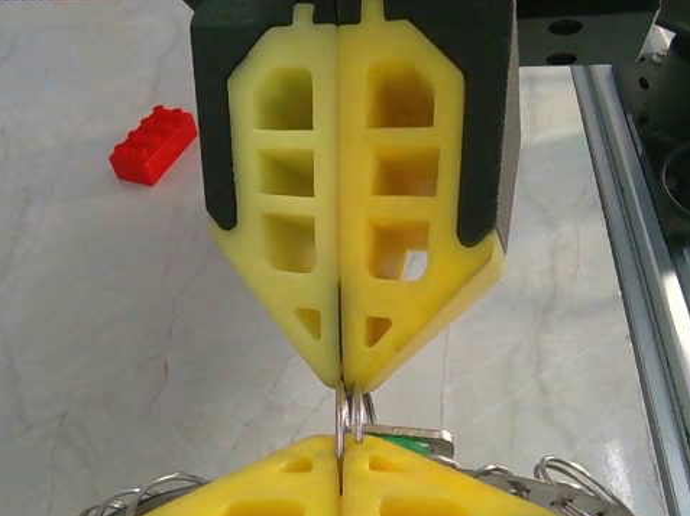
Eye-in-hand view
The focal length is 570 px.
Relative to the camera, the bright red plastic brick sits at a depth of 40.7 centimetres.
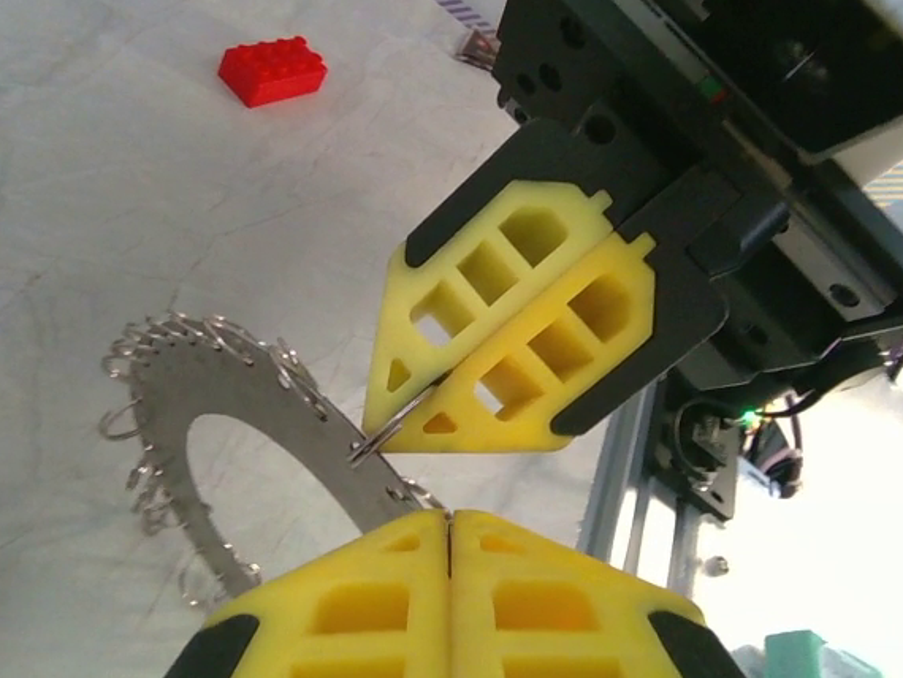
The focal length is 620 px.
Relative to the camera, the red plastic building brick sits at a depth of 38.0 centimetres.
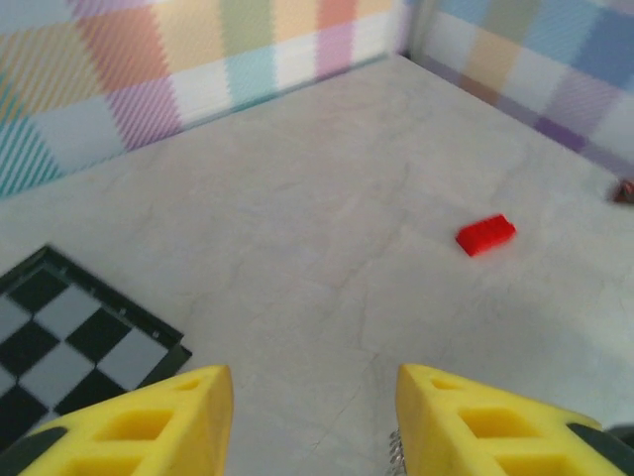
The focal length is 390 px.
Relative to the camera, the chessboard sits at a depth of 31.8 centimetres.
